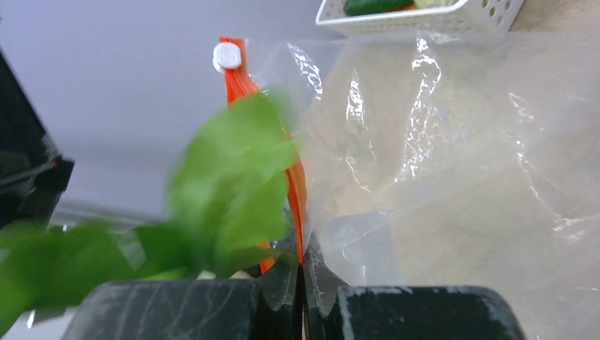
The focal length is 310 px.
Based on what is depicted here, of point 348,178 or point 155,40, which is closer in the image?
point 348,178

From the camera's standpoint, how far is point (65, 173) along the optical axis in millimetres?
262

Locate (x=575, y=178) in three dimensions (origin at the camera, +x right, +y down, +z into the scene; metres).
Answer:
(0.207, 0.003, 0.233)

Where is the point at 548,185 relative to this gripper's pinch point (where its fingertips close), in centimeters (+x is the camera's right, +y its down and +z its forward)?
(20.0, -2.7, 10.0)

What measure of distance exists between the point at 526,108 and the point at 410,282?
0.674 feet

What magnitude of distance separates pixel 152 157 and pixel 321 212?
38.5 centimetres

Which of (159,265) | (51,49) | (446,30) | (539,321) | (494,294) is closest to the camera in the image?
(494,294)

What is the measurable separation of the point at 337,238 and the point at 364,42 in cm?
31.7

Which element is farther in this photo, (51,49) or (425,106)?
(51,49)

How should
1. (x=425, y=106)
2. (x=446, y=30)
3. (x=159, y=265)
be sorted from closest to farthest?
(x=159, y=265) → (x=446, y=30) → (x=425, y=106)

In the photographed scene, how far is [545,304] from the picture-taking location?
228 mm

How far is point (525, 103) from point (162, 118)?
572 mm

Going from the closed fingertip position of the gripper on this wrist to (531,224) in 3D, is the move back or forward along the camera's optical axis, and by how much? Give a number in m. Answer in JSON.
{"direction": "forward", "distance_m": 0.103}

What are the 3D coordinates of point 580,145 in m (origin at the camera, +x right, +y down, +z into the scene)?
(0.214, -0.022, 0.235)

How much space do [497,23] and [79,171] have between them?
2.392 ft

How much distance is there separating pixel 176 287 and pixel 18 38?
2.078 ft

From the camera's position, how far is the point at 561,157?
243mm

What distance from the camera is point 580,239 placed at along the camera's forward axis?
0.728 ft

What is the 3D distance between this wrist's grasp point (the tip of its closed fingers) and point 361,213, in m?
0.289

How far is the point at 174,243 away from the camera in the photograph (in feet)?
0.419

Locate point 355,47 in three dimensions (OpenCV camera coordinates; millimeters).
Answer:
(87, -219, 530)

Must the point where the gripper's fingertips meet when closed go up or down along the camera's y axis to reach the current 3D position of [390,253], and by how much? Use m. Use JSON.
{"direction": "down", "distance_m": 0.060}

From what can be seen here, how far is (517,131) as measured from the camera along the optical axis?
0.907 feet

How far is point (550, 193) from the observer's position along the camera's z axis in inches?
9.61

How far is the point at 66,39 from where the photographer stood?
47.2 cm

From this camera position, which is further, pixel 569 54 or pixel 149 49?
pixel 149 49

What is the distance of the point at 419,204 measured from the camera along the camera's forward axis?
1.139 feet
